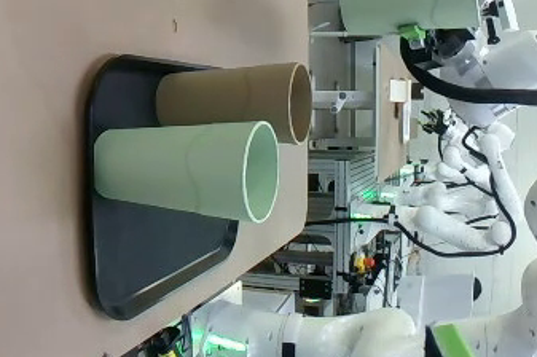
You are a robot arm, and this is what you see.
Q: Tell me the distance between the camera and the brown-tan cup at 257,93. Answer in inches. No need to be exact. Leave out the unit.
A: 22
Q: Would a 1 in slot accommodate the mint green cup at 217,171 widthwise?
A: No.
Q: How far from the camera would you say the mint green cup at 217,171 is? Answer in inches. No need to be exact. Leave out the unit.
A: 17
